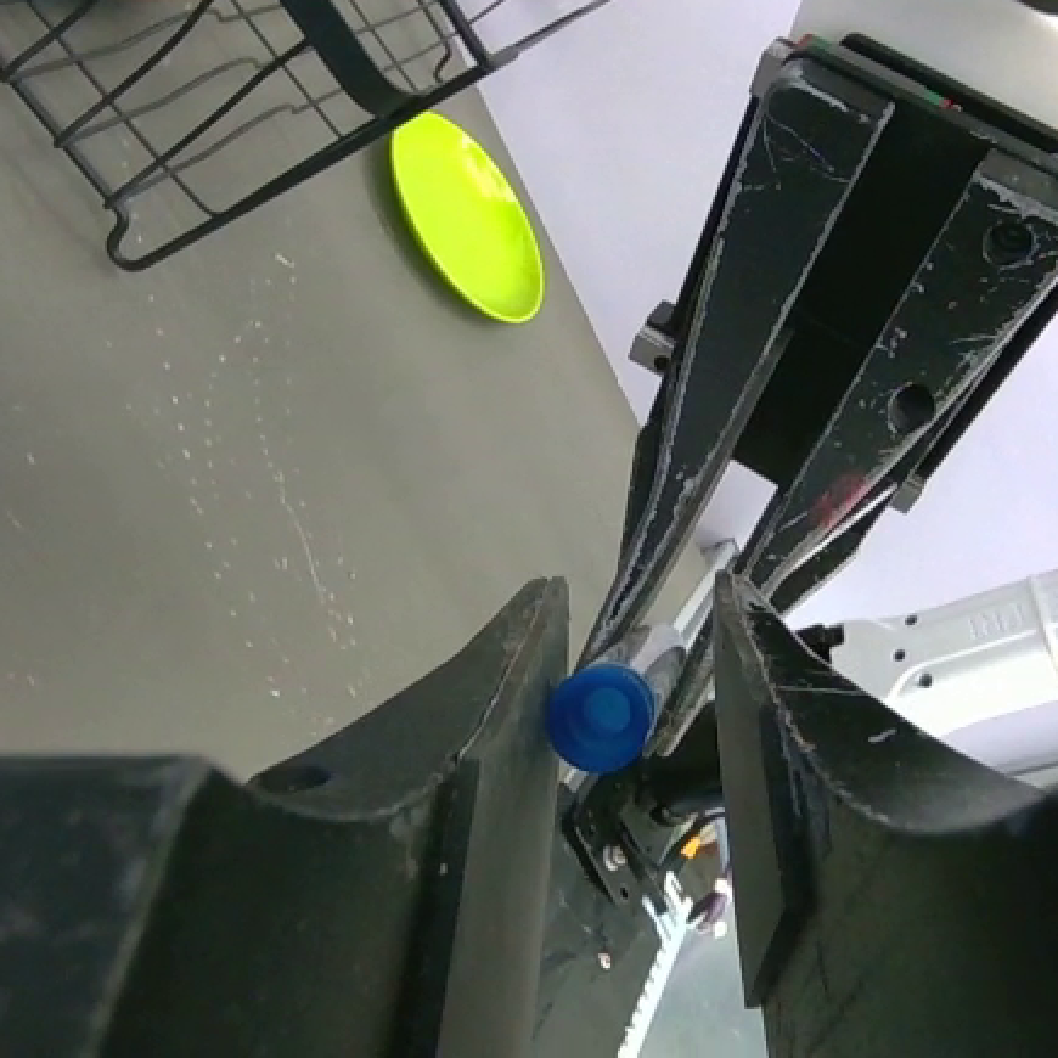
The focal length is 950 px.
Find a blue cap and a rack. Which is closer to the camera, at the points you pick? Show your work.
Blue cap: at (604, 706), depth ≈ 11.7 cm
Rack: at (322, 49), depth ≈ 30.0 cm
Compare the depths: 11.7 < 30.0
Closer: blue cap
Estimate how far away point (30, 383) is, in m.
0.333
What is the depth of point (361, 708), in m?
0.415
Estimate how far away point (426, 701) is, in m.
0.094
